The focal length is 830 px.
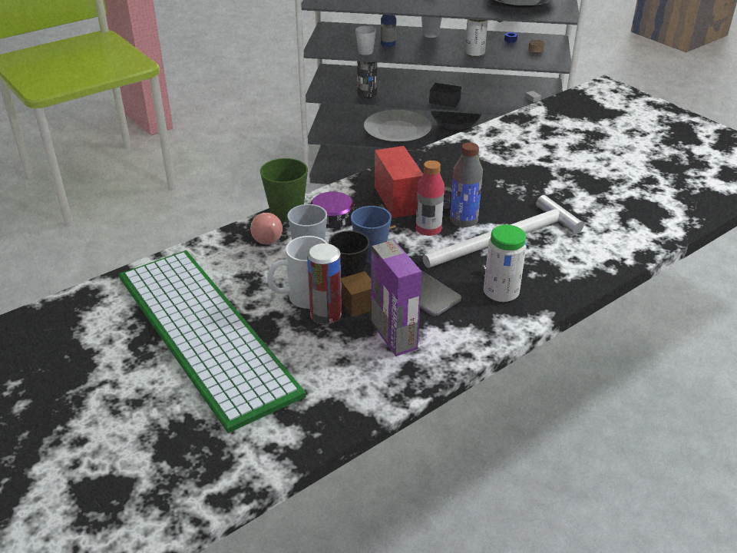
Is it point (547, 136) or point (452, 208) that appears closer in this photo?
point (452, 208)

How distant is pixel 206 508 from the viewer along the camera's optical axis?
1.094m

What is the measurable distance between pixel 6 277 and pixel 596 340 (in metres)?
1.779

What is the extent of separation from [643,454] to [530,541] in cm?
39.7

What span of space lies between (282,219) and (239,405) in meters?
0.501

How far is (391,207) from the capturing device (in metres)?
1.634

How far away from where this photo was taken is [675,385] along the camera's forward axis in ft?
7.217

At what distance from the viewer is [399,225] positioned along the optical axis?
1617mm

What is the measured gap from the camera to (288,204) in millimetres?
1594

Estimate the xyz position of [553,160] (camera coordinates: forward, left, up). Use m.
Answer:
(1.816, -0.403, 0.252)

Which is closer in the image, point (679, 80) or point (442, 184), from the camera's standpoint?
point (442, 184)

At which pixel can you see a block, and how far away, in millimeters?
(397, 180), 1586 millimeters

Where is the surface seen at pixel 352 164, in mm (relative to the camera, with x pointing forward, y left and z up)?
(3091, 59, 415)

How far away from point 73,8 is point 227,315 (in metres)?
1.901

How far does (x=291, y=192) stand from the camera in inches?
62.00

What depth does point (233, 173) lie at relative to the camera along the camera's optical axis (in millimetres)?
3053

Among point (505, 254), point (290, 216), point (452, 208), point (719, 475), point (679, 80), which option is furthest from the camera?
point (679, 80)

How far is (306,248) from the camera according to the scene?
4.675ft
